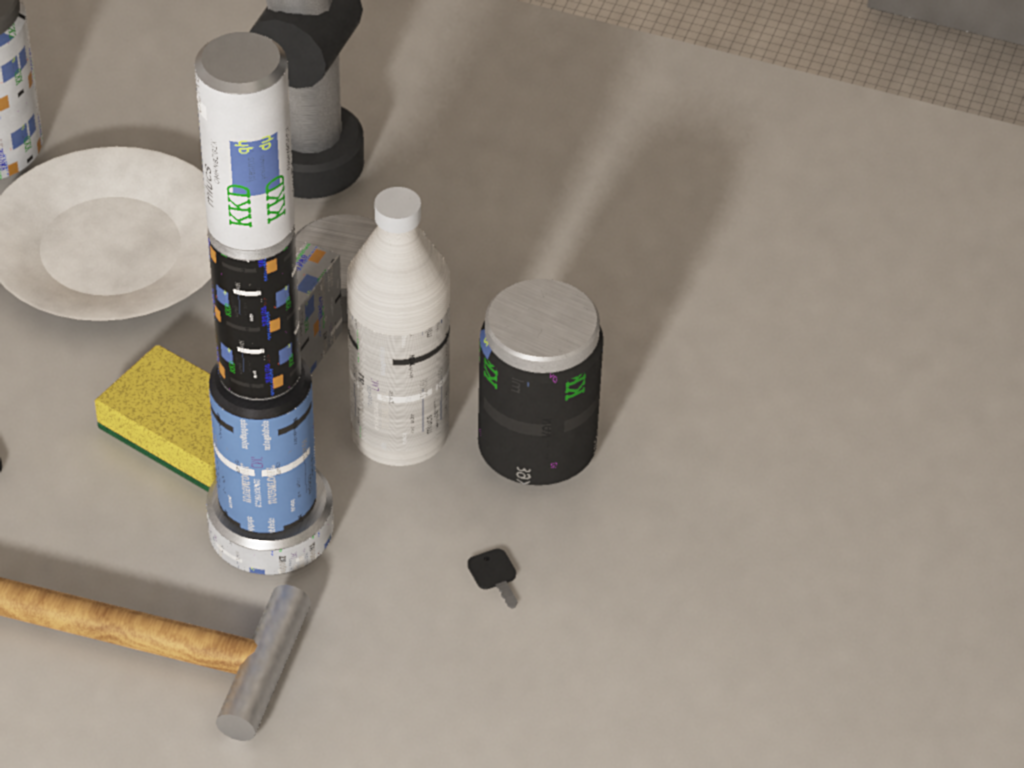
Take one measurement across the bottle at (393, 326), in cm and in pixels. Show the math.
Physical span ≈ 6.8 cm
Endpoints: (348, 326), (449, 326)
Span in the image = 449 - 348 = 101 px
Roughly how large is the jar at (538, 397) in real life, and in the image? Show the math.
Physical span ≈ 14.6 cm
Endpoints: (534, 484), (545, 279)
Span in the image = √((545 - 534)² + (484 - 279)²) = 205 px
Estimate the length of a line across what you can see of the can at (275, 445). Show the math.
Physical span ≈ 6.5 cm
Endpoints: (214, 448), (314, 444)
Span in the image = √((314 - 214)² + (448 - 444)²) = 100 px
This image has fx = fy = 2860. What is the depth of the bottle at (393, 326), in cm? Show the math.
Depth = focal length × physical span / span in the image = 2860 × 6.8 / 101 = 192.6 cm
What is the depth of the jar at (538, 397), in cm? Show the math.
Depth = focal length × physical span / span in the image = 2860 × 14.6 / 205 = 203.7 cm
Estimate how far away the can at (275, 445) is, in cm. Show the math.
Depth = focal length × physical span / span in the image = 2860 × 6.5 / 100 = 185.9 cm
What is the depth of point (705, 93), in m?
2.267
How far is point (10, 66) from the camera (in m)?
2.108
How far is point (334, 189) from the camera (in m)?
2.170
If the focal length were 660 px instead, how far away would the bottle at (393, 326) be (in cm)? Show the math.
Depth = focal length × physical span / span in the image = 660 × 6.8 / 101 = 44.4 cm
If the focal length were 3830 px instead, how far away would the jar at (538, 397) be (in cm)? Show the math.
Depth = focal length × physical span / span in the image = 3830 × 14.6 / 205 = 272.8 cm
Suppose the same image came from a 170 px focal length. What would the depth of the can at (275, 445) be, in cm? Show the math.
Depth = focal length × physical span / span in the image = 170 × 6.5 / 100 = 11.1 cm
